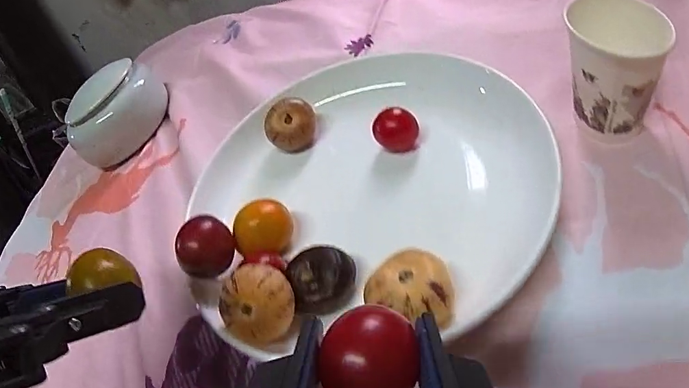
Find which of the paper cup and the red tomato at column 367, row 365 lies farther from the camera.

The paper cup.

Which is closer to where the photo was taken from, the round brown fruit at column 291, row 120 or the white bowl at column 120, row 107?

The round brown fruit.

